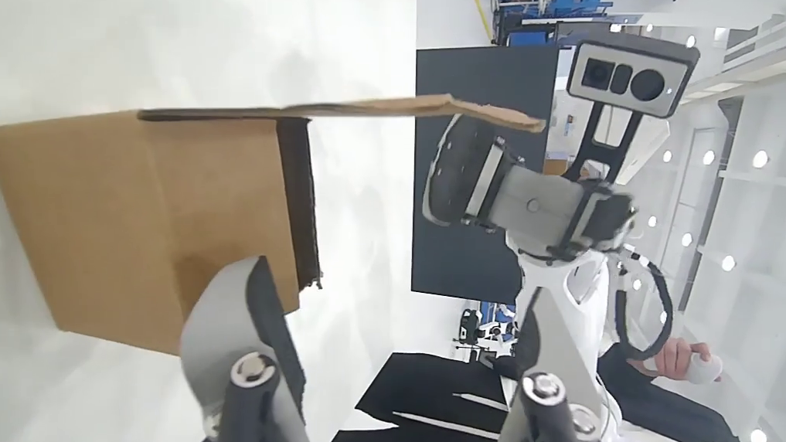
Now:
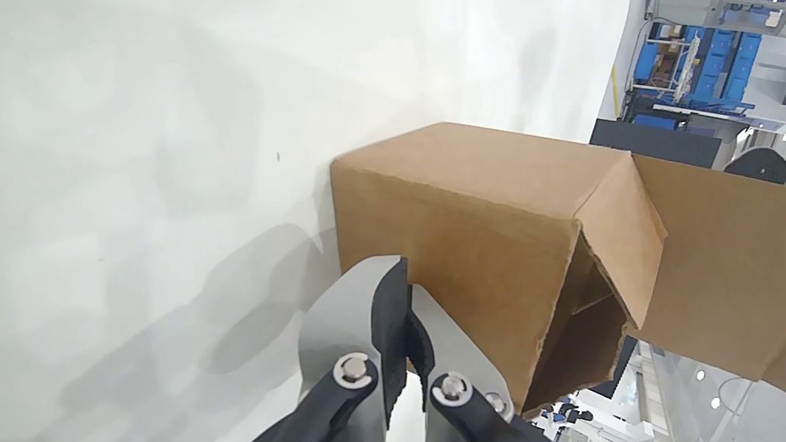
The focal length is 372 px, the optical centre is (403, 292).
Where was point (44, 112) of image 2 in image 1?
out of view
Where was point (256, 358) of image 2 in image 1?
[25, 350]
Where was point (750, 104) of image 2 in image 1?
[608, 2]
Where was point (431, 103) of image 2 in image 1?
[148, 87]
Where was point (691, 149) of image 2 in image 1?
[535, 60]
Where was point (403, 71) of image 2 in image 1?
[91, 69]
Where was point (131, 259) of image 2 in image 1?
out of view
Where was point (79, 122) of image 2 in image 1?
out of view
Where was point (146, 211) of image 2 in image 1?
out of view
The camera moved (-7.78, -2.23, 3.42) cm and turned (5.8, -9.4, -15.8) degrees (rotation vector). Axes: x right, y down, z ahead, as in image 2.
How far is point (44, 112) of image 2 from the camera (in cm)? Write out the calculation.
Same point in image 1: out of view, so can't triangulate
Depth ≈ 6.0 cm
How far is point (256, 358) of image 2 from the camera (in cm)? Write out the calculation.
Same point in image 1: (25, 350)
Lens distortion: too large to triangulate
Depth ≈ 12.2 cm
